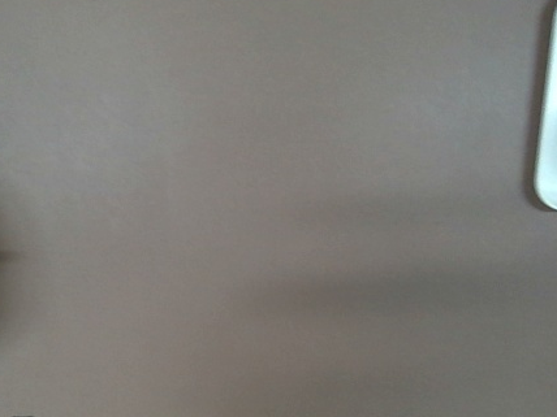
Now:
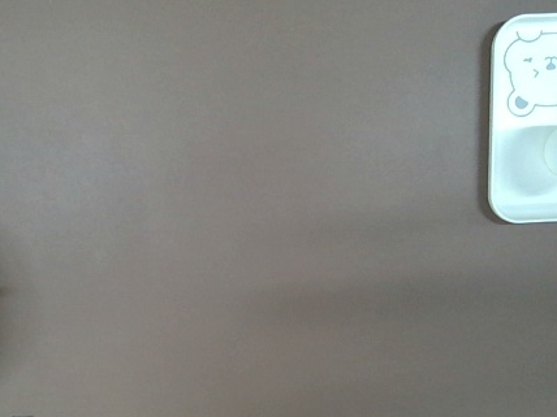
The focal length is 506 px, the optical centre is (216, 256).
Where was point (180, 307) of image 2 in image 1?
[197, 281]
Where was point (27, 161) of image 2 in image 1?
[43, 118]
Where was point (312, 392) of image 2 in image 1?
[331, 378]
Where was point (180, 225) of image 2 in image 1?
[202, 195]
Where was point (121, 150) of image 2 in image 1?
[143, 110]
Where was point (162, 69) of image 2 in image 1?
[191, 24]
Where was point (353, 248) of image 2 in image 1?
[385, 229]
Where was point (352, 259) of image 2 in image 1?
[382, 240]
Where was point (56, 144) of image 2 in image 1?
[74, 101]
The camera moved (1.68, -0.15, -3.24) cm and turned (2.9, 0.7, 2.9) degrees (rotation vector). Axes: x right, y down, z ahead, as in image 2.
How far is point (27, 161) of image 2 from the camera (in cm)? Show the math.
Same point in image 1: (43, 118)
Lens distortion: small
With the camera's turn undone = (43, 118) rotated by (-2.9, -0.7, -2.9) degrees = (32, 154)
Parallax in y = 154 - 161 = -7 px, too small to triangulate
Depth by eye ~ 55.2 cm
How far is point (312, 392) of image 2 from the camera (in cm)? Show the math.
Same point in image 1: (331, 378)
Lens distortion: small
With the camera's turn undone = (331, 378) rotated by (-2.9, -0.7, -2.9) degrees = (333, 399)
Parallax in x = 333 - 312 = 21 px
Pixels from centre = 333 - 216 = 117 px
Depth = (focal length * move right - pixels from centre * move ahead) / parallax = (506 * 1.68 - 117 * (-3.24)) / 21 = (850.08 - (-379.08)) / 21 = 1229.16 / 21 = 58.5 cm
